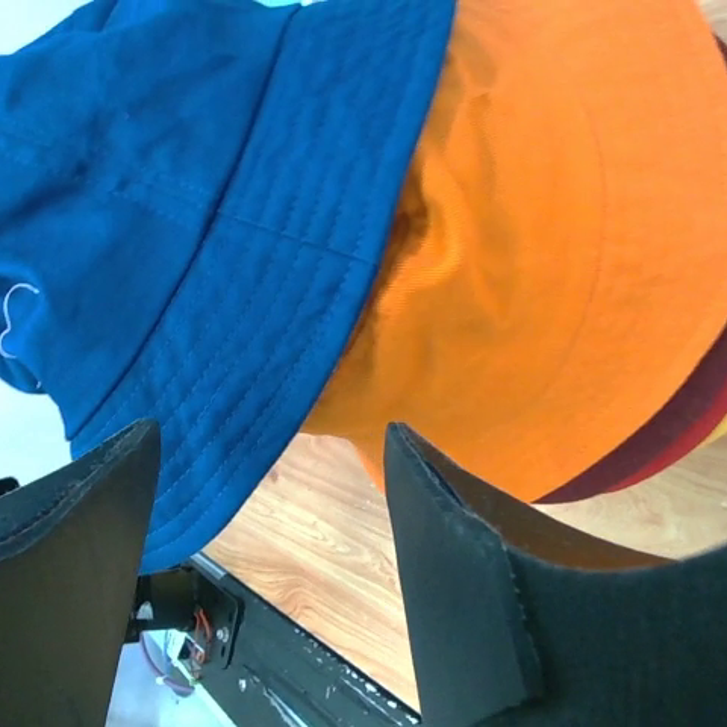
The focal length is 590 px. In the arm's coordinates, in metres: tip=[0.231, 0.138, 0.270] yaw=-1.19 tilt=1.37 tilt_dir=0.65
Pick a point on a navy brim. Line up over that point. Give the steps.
Navy brim: pixel (274, 291)
Going straight down, the gripper lands at: (582, 493)
Gap right in the picture ≈ 0.006 m, ignoring height (the point only appears left of the landing spot because of the viewpoint)
Gap up in the picture ≈ 0.037 m
Picture right, in the arm's axes = (cos(yaw), sin(yaw)) = (cos(-1.19), sin(-1.19)) = (0.372, -0.928)
Picture up, in the arm's axes = (-sin(yaw), cos(yaw)) = (0.928, 0.372)
Move = gap right * picture right + gap up * picture up = 0.006 * (0.372, -0.928) + 0.037 * (0.928, 0.372) = (0.037, 0.008) m
New position = tip + move = (0.231, 0.138) + (0.037, 0.008) = (0.268, 0.146) m
Length of the move = sqrt(0.037^2 + 0.008^2) = 0.038 m
Lined up before moving (within 0.02 m)? 0.038 >= 0.02, so no
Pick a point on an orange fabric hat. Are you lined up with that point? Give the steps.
Orange fabric hat: pixel (570, 250)
Going straight down, the gripper lands at: (582, 493)
Gap right in the picture ≈ 0.048 m, ignoring height (the point only appears left of the landing spot because of the viewpoint)
Gap up in the picture ≈ 0.061 m
Picture right, in the arm's axes = (cos(yaw), sin(yaw)) = (cos(-1.19), sin(-1.19)) = (0.372, -0.928)
Picture up, in the arm's axes = (-sin(yaw), cos(yaw)) = (0.928, 0.372)
Move = gap right * picture right + gap up * picture up = 0.048 * (0.372, -0.928) + 0.061 * (0.928, 0.372) = (0.074, -0.022) m
New position = tip + move = (0.231, 0.138) + (0.074, -0.022) = (0.305, 0.116) m
Length of the move = sqrt(0.074^2 + (-0.022)^2) = 0.077 m
Lined up (within 0.02 m)? 0.077 >= 0.02, so no
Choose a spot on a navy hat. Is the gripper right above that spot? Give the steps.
Navy hat: pixel (159, 193)
Going straight down, the gripper lands at: (582, 493)
Gap right in the picture ≈ -0.010 m
Gap up in the picture ≈ 0.066 m
Picture right, in the arm's axes = (cos(yaw), sin(yaw)) = (cos(-1.19), sin(-1.19)) = (0.372, -0.928)
Picture up, in the arm's axes = (-sin(yaw), cos(yaw)) = (0.928, 0.372)
Move = gap right * picture right + gap up * picture up = -0.010 * (0.372, -0.928) + 0.066 * (0.928, 0.372) = (0.058, 0.034) m
New position = tip + move = (0.231, 0.138) + (0.058, 0.034) = (0.289, 0.172) m
Length of the move = sqrt(0.058^2 + 0.034^2) = 0.067 m
Lined up (within 0.02 m)? 0.067 >= 0.02, so no
